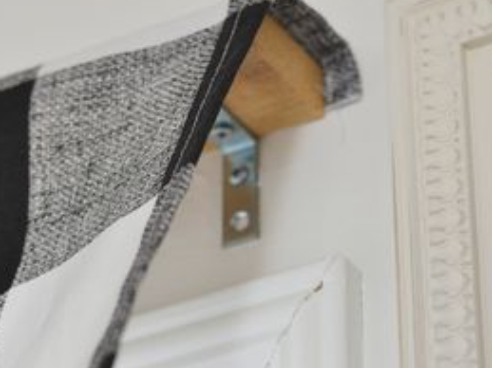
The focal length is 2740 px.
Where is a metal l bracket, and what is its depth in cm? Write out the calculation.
Position in the image: (238, 179)
Opposite edges: (225, 109), (244, 241)
Span in the image = sqrt((244 - 225)^2 + (241 - 109)^2) = 133 px
Actual span ≈ 5.0 cm
Distance = focal length * actual span / span in the image = 2740 * 5.0 / 133 = 103.0 cm
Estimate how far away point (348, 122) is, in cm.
101.5
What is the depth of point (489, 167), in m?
0.966
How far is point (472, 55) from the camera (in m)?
0.998
